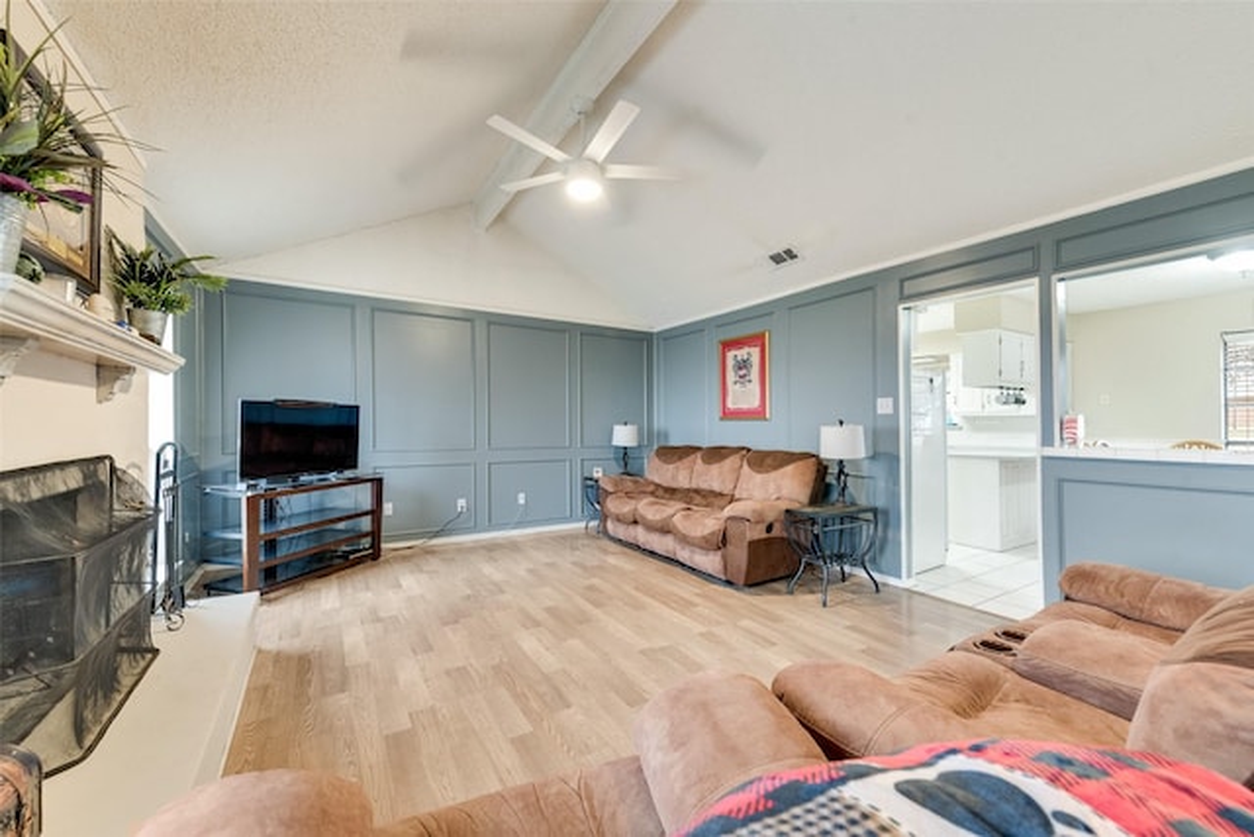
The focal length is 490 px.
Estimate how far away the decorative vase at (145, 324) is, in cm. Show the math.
Edge pixels: (126, 312), (168, 324)
Actual size ~ 18.1 cm
Size in the image = sqrt((168 - 126)**2 + (324 - 312)**2) = 44 px
Distance from the camera = focal length * actual size / size in the image = 490 * 18.1 / 44 = 201.6 cm
